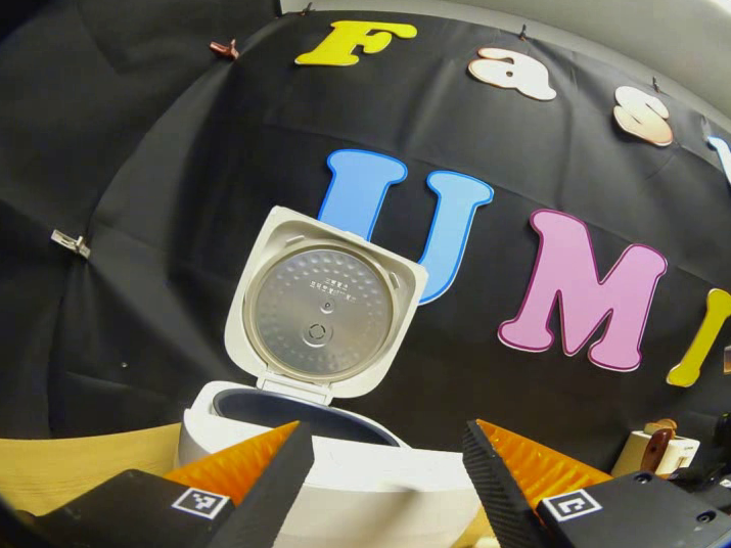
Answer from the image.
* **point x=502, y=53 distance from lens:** 25.4 inches
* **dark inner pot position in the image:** x=294, y=412
